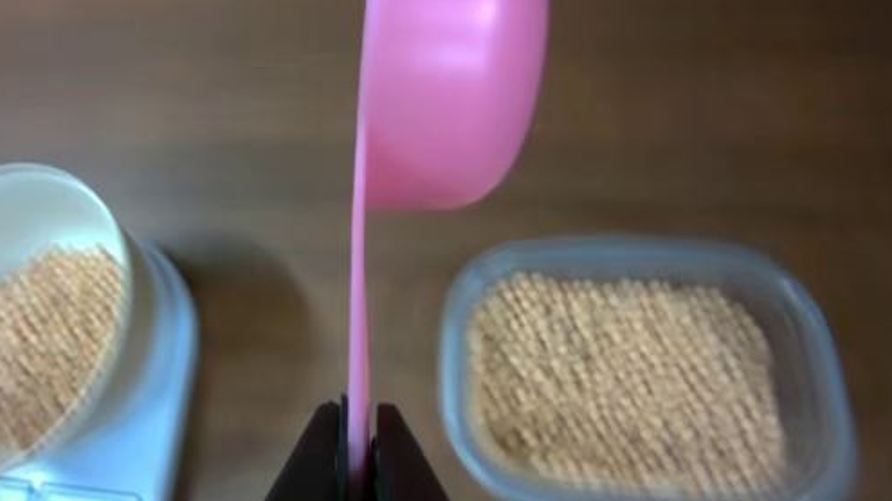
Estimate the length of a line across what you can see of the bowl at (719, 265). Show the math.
Physical span ≈ 16.2 cm
Edges: (440, 387), (844, 387)
Apparent span = 844 − 440 = 404 px
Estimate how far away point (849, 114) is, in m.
0.347
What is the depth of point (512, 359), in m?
0.291
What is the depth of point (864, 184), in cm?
33.0
